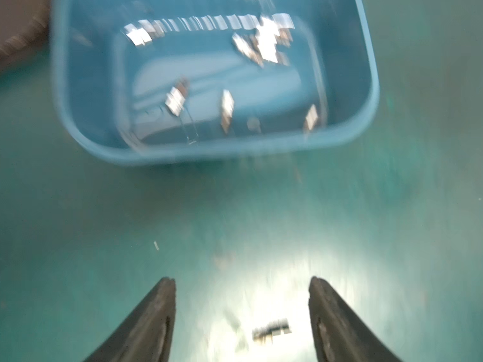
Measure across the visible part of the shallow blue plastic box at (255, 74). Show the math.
Physical size ≈ 23.7 cm
Edge pixels: (53, 74), (377, 74)
Size in pixels = 377 − 53 = 324 px
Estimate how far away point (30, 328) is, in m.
0.180
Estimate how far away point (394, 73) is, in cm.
24.5
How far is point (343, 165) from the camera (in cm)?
22.5
